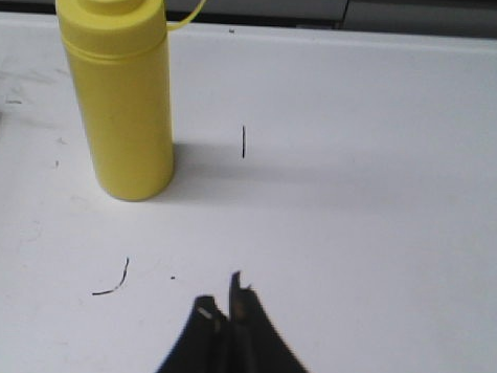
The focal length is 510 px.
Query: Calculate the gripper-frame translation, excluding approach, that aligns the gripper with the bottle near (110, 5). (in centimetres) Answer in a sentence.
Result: To point right at the bottle, I need to shift 6.2 cm left and 6.7 cm up.
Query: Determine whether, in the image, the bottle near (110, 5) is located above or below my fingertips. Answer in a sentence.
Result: In the image, the bottle near (110, 5) is above the fingertips.
